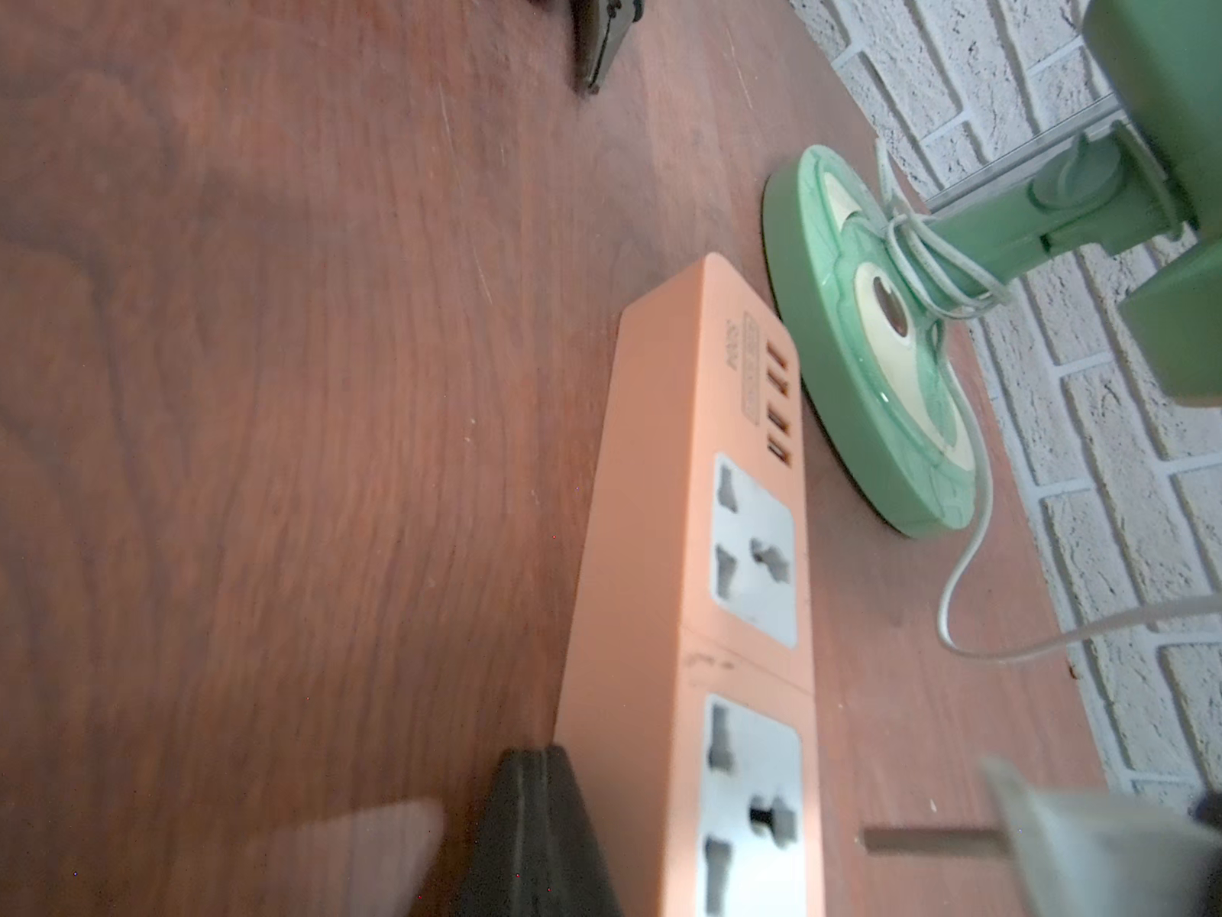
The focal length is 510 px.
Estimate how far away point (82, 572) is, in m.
0.065
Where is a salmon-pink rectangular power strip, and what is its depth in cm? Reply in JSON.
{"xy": [686, 714], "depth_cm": 8.3}
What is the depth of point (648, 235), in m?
0.173
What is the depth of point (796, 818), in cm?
9.1
